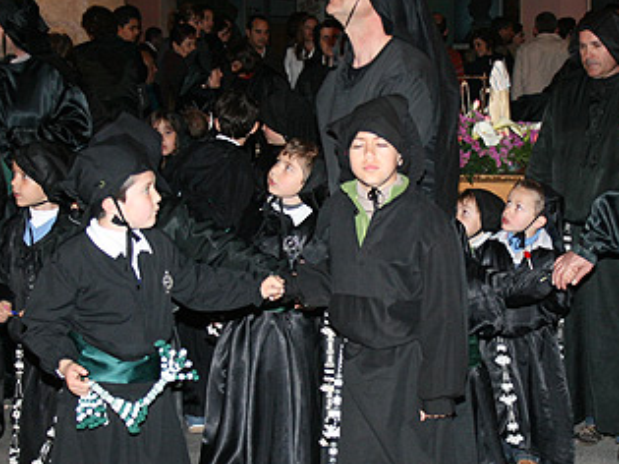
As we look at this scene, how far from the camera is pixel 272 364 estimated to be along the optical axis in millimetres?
6986

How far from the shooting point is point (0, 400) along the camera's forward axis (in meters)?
8.09

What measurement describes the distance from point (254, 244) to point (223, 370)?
2.07ft

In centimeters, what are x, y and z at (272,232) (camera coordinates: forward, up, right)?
(700, -1, -18)

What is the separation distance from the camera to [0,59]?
8.80 metres

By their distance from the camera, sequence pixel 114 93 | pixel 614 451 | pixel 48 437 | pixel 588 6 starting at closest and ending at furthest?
pixel 48 437 → pixel 614 451 → pixel 114 93 → pixel 588 6

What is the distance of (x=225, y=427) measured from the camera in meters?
6.92

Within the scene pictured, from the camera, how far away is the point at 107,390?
526cm

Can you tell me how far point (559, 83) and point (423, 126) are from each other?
2.45 m

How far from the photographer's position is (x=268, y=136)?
8.80 metres

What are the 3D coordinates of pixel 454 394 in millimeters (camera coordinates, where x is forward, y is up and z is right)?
(4997, -566, 507)

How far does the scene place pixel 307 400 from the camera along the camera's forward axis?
698 cm

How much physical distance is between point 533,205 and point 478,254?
14.6 inches

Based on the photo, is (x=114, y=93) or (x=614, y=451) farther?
(x=114, y=93)

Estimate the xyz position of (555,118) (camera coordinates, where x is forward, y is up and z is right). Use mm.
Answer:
(8005, 632, 1372)

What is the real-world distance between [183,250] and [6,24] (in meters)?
2.76

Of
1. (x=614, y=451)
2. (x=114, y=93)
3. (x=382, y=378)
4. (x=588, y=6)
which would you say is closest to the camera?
(x=382, y=378)

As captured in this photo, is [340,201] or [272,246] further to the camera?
[272,246]

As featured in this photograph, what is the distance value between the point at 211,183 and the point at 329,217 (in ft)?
8.72

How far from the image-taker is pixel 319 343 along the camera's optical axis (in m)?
7.12

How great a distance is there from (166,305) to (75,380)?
518mm

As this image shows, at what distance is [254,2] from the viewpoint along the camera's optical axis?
1120 inches

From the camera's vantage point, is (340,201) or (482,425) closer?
(340,201)
